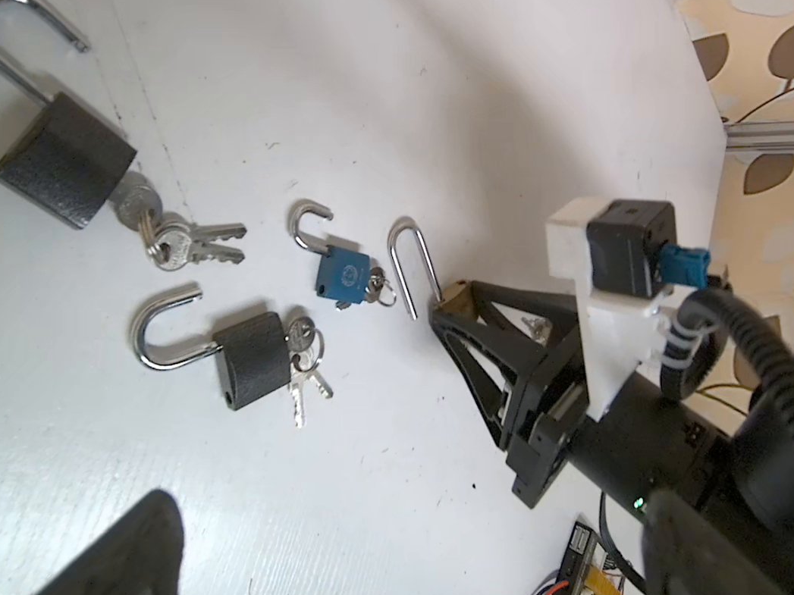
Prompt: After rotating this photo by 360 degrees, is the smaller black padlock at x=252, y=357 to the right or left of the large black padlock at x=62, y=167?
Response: right

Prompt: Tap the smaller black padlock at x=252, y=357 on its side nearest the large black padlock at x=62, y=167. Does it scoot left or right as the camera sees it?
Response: right

